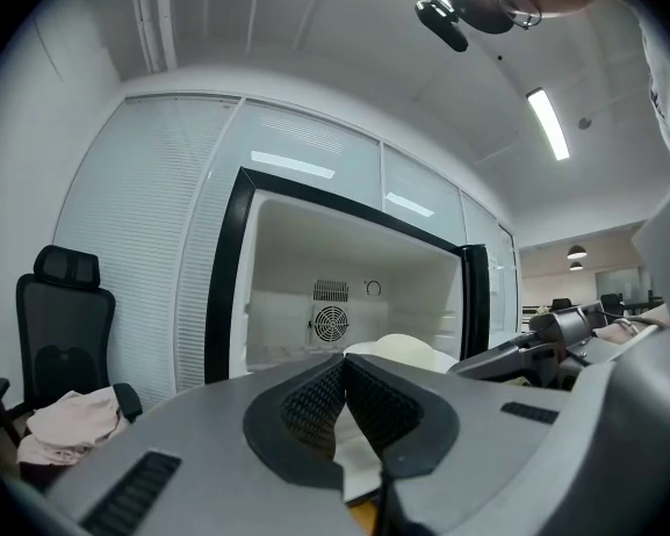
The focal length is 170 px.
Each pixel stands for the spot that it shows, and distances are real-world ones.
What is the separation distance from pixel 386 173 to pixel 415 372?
1387mm

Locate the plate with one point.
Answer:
(445, 361)

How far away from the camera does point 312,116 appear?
1.05m

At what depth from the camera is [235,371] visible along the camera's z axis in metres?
0.13

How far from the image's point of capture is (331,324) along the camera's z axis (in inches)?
14.76

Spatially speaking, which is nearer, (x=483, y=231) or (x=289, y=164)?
(x=289, y=164)

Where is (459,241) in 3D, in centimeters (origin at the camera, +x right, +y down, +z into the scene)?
(116.2, -25.0, 141.6)

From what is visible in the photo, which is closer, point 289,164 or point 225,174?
point 225,174

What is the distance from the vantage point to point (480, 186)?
73.00 inches

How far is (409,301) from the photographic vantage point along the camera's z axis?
397 mm

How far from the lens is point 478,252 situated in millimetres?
282

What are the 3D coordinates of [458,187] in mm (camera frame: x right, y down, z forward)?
(1351, -904, 1586)

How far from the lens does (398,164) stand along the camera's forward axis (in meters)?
1.26

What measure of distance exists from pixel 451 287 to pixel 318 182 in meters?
0.92

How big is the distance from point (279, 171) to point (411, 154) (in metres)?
1.20

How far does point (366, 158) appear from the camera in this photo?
3.760 feet

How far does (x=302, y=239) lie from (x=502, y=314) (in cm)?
273.5

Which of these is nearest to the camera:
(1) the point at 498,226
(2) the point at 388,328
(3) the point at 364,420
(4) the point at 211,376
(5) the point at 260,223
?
(3) the point at 364,420
